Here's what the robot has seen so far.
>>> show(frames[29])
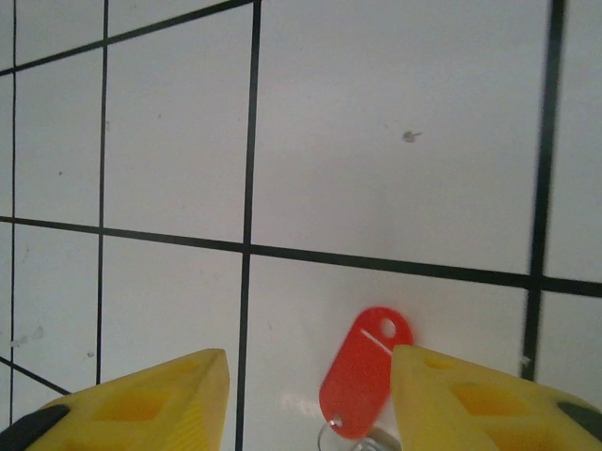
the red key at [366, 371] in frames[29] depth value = 12 cm
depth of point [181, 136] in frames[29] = 17 cm
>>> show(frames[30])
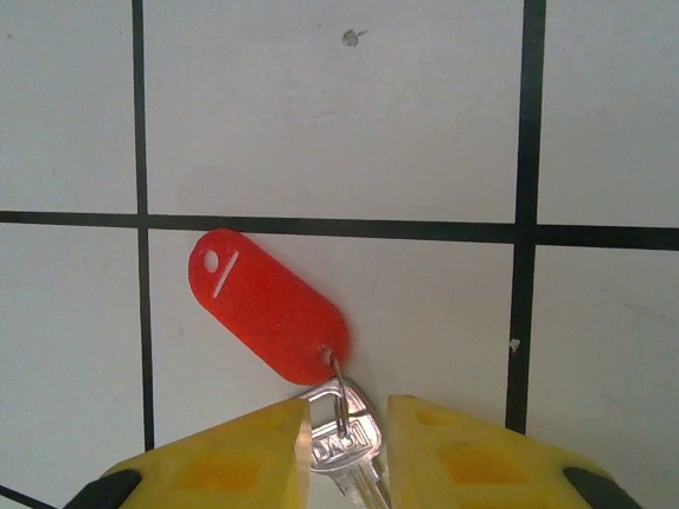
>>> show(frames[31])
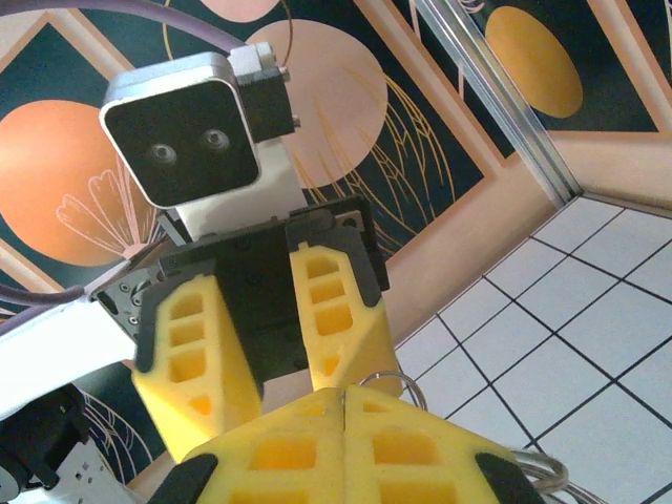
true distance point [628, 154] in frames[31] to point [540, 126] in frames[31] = 16 cm
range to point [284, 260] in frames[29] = 14 cm
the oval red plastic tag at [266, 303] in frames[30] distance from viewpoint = 11 cm
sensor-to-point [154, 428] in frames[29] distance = 6 cm
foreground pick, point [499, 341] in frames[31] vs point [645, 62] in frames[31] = point [645, 62] in frames[31]
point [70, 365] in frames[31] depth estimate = 30 cm
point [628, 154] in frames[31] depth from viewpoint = 53 cm
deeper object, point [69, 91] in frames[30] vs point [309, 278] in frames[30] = point [69, 91] in frames[30]
